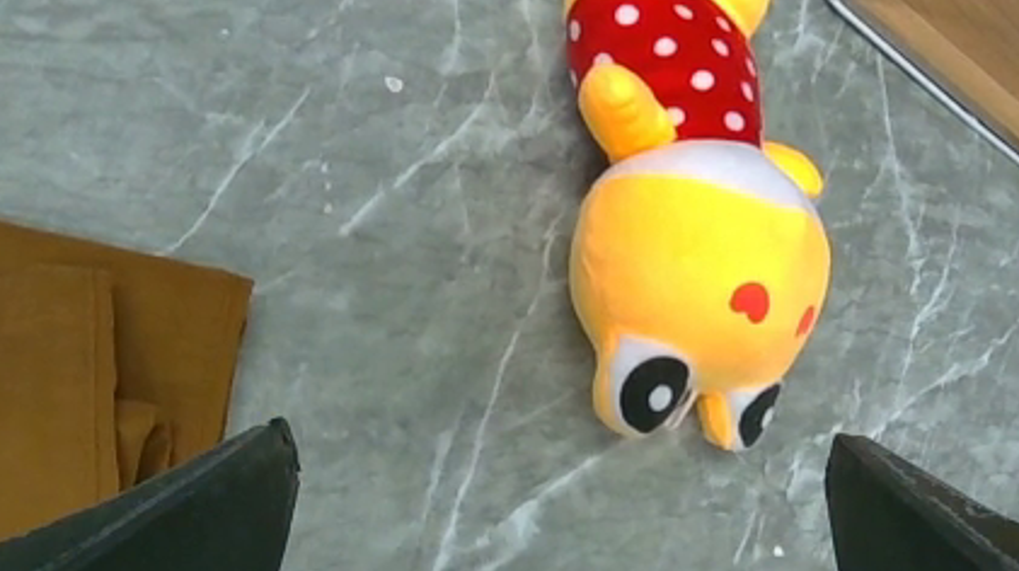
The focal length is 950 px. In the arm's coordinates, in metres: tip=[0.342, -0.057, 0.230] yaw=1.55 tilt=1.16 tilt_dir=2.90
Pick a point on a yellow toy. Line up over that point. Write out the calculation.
Yellow toy: at (700, 267)
Spot straight below the gripper: (316, 508)
Gap right in the image ≈ 0.106 m
Gap up in the image ≈ 0.081 m
Image right, in the arm's axes = (cos(yaw), sin(yaw)) = (cos(1.55), sin(1.55)) = (0.021, 1.000)
Image up, in the arm's axes = (-sin(yaw), cos(yaw)) = (-1.000, 0.021)
Move = gap right * image right + gap up * image up = 0.106 * (0.021, 1.000) + 0.081 * (-1.000, 0.021) = (-0.079, 0.108) m
New position = tip + move = (0.342, -0.057) + (-0.079, 0.108) = (0.263, 0.051) m
Length of the move = sqrt((-0.079)^2 + 0.108^2) = 0.134 m
Lined up already (within 0.02 m)? 0.134 >= 0.02, so no
